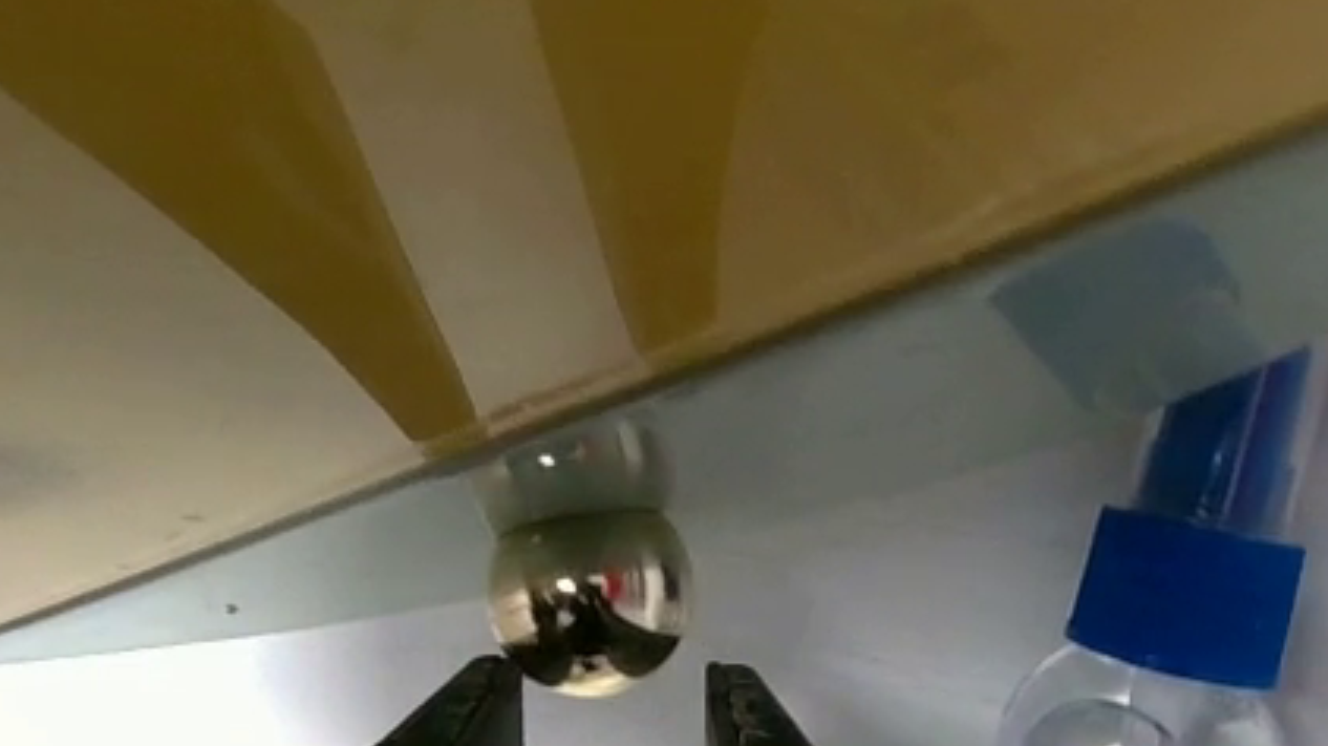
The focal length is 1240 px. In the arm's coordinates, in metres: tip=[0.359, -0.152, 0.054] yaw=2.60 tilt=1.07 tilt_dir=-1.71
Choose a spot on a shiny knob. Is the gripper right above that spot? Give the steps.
Shiny knob: pixel (590, 590)
Spot straight below the gripper: (608, 692)
Error right in the picture ≈ 0.010 m
Error up in the picture ≈ 0.013 m
Picture right, in the arm's axes = (cos(yaw), sin(yaw)) = (cos(2.60), sin(2.60)) = (-0.857, 0.516)
Picture up, in the arm's axes = (-sin(yaw), cos(yaw)) = (-0.516, -0.857)
Move = error right * picture right + error up * picture up = 0.010 * (-0.857, 0.516) + 0.013 * (-0.516, -0.857) = (-0.015, -0.006) m
Goal = tip + move = (0.359, -0.152) + (-0.015, -0.006) = (0.344, -0.158) m
Length of the move = sqrt((-0.015)^2 + (-0.006)^2) = 0.016 m
Lined up (within 0.02 m)? 0.016 < 0.02, so yes
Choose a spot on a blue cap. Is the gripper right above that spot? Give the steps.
Blue cap: pixel (1191, 602)
Spot straight below the gripper: (608, 692)
Error right in the picture ≈ 0.062 m
Error up in the picture ≈ 0.012 m
Picture right, in the arm's axes = (cos(yaw), sin(yaw)) = (cos(2.60), sin(2.60)) = (-0.857, 0.516)
Picture up, in the arm's axes = (-sin(yaw), cos(yaw)) = (-0.516, -0.857)
Move = error right * picture right + error up * picture up = 0.062 * (-0.857, 0.516) + 0.012 * (-0.516, -0.857) = (-0.059, 0.022) m
Goal = tip + move = (0.359, -0.152) + (-0.059, 0.022) = (0.300, -0.130) m
Length of the move = sqrt((-0.059)^2 + 0.022^2) = 0.063 m
Lined up (within 0.02 m)? 0.063 >= 0.02, so no
